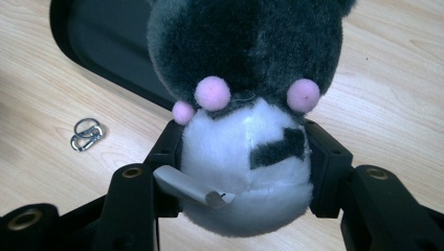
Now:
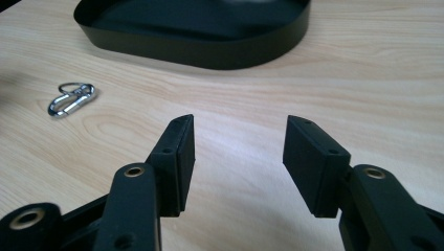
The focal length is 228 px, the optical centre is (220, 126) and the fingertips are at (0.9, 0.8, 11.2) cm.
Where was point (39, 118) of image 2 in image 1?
[66, 148]
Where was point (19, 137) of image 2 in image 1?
[58, 163]
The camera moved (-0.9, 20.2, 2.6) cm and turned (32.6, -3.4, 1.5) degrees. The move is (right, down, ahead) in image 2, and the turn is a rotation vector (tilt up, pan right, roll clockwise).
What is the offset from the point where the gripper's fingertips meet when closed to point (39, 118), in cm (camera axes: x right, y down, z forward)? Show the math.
Same point in image 1: (66, 148)
Lens distortion: small
Corrected for the turn = (66, 148) rotated by (-32.6, 3.4, -1.5) degrees = (51, 305)
Disparity in y = 305 - 118 = 187 px
Pixels from centre = 305 - 126 = 179 px
Depth = (focal length * move down - pixels from centre * move ahead) / disparity = (228 * 20.2 - 179 * 2.6) / 187 = (4605.6 - 465.4) / 187 = 4140.2 / 187 = 22.1 cm
Right of the camera ~ -17.8 cm
Down from the camera ~ -0.7 cm
From the fingertips = (right, down, depth) - fingertips = (-17.8, -0.7, 22.1) - (0.9, 0.8, 11.2) = (-18.7, -1.5, 10.9) cm
Between the fingers? no
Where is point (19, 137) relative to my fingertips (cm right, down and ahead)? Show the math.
Same point in image 1: (58, 163)
Lens distortion: small
Corrected for the turn = (58, 163) rotated by (-32.6, 3.4, -1.5) degrees = (34, 330)
Disparity in y = 330 - 137 = 193 px
Pixels from centre = 330 - 126 = 204 px
Depth = (focal length * move down - pixels from centre * move ahead) / disparity = (228 * 20.2 - 204 * 2.6) / 193 = (4605.6 - 530.4) / 193 = 4075.2 / 193 = 21.1 cm
Right of the camera ~ -18.9 cm
Down from the camera ~ 1.1 cm
From the fingertips = (right, down, depth) - fingertips = (-18.9, 1.1, 21.1) - (0.9, 0.8, 11.2) = (-19.8, 0.3, 9.9) cm
Between the fingers? no
